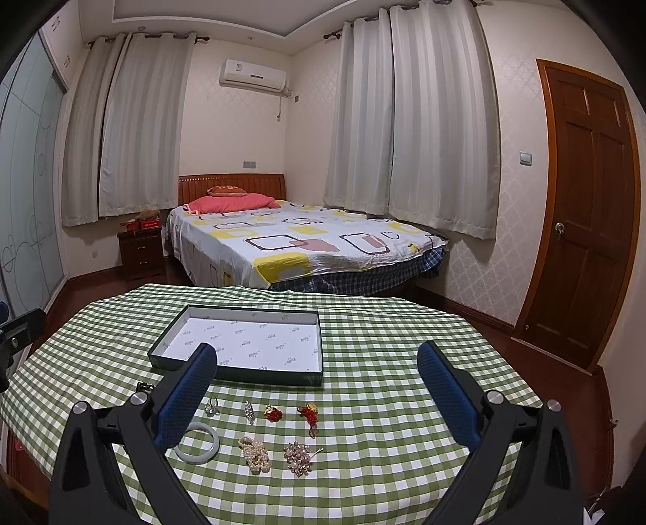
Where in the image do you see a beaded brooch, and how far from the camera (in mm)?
[299, 456], 257 mm

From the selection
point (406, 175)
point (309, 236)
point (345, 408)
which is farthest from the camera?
point (406, 175)

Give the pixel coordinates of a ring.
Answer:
[212,406]

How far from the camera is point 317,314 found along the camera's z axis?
22.08 inches

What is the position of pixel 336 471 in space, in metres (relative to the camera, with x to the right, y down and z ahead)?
(0.027, 0.244, 0.239)

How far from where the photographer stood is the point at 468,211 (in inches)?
54.50

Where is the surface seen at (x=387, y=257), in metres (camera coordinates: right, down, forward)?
(0.369, -0.102, 1.223)

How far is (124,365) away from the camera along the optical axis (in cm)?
36.5

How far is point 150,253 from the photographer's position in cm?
196.5

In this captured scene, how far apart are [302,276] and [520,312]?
4.982 ft

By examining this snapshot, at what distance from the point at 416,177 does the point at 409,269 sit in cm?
78.1

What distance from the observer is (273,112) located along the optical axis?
8.698ft

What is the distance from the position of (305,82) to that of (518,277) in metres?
3.055

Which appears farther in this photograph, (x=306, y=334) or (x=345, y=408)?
(x=306, y=334)

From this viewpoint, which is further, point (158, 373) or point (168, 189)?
point (168, 189)

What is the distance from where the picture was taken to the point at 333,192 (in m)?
2.323

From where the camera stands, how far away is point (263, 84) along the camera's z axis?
2.313 m

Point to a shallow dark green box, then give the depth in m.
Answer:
(242, 372), 0.376 m

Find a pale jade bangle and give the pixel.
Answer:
(198,442)

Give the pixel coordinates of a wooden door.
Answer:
(586,218)

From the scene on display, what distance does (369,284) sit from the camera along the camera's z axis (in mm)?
1178

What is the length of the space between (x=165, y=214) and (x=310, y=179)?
5.484 ft
